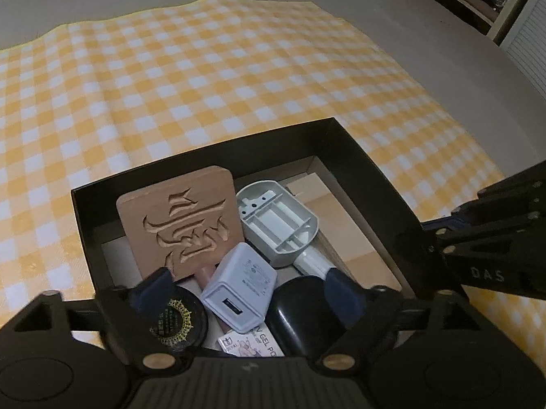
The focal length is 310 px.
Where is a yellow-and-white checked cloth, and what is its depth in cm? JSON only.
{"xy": [24, 124], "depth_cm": 24.5}
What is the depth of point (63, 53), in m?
0.31
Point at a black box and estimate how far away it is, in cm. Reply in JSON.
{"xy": [318, 146], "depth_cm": 24.6}
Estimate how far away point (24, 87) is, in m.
0.27
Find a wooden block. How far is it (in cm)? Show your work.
Location: (180, 223)
Opposite edges: (129, 244), (237, 208)
Apparent size = sqrt((237 - 129)**2 + (244 - 208)**2) = 114 px
Real size ~ 7.2 cm
Depth = focal length * real size / apparent size = 310 * 7.2 / 114 = 19.6 cm
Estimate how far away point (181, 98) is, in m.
0.30
